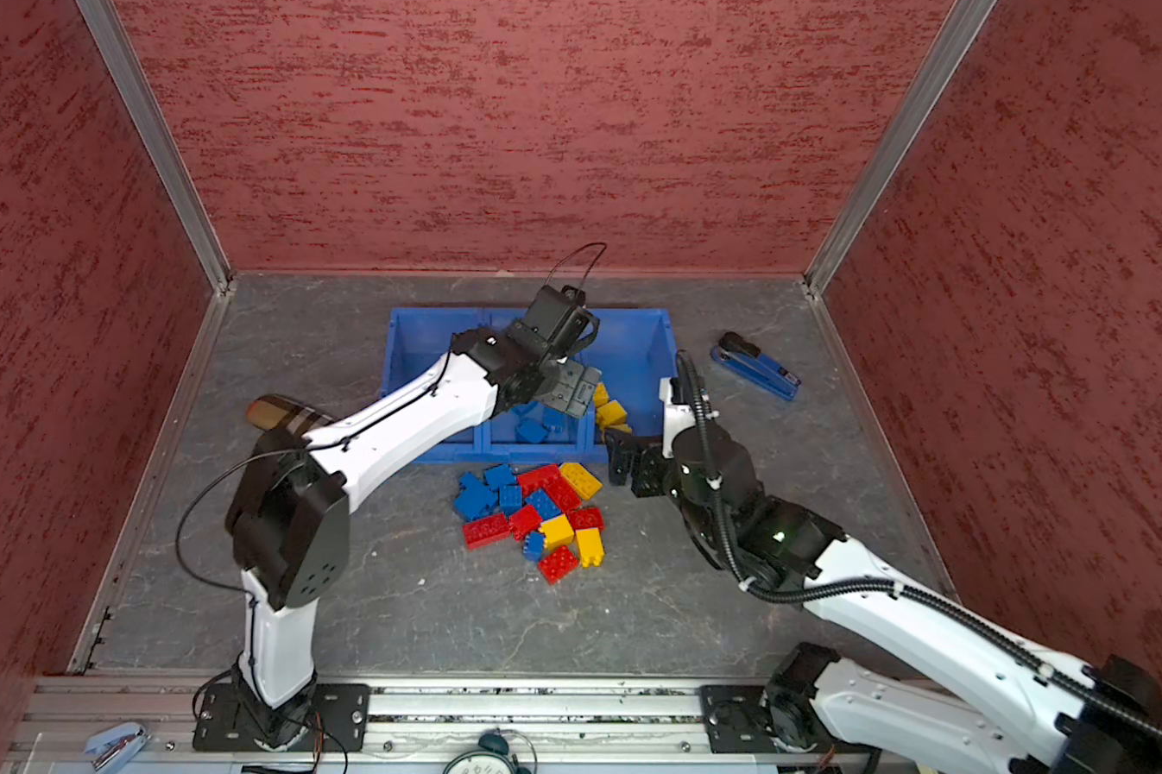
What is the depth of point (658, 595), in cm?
85.9
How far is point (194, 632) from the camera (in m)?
0.830
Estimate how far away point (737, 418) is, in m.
1.039
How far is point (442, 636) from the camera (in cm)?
82.6
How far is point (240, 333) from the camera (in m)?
1.162
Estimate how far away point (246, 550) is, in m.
0.515
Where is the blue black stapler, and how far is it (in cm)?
(742, 358), 107.2 cm
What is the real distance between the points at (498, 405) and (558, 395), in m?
0.182
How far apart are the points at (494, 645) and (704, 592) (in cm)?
29.7
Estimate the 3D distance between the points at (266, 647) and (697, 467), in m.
0.435
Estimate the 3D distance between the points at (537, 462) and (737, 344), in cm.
40.5
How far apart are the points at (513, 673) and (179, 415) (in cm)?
70.4
